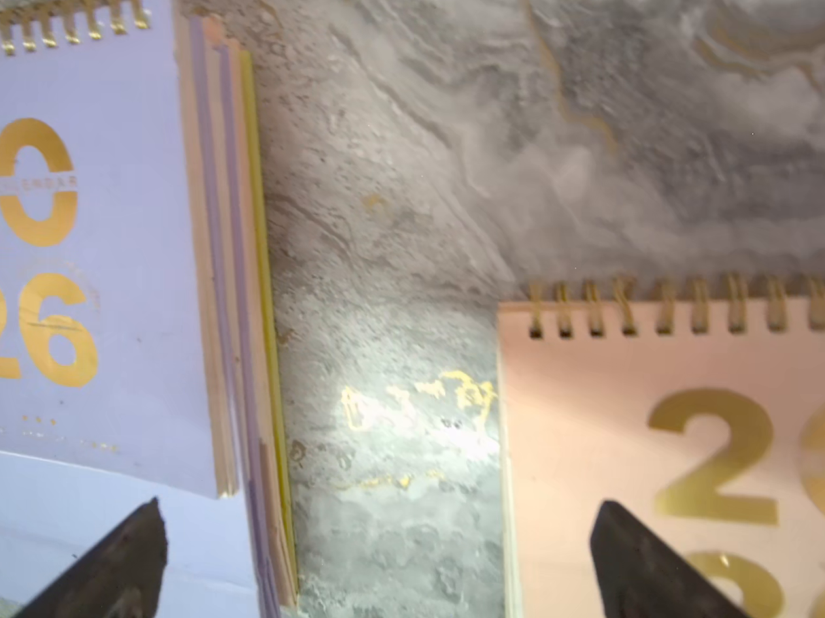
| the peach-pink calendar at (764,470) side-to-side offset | right by 11 centimeters |
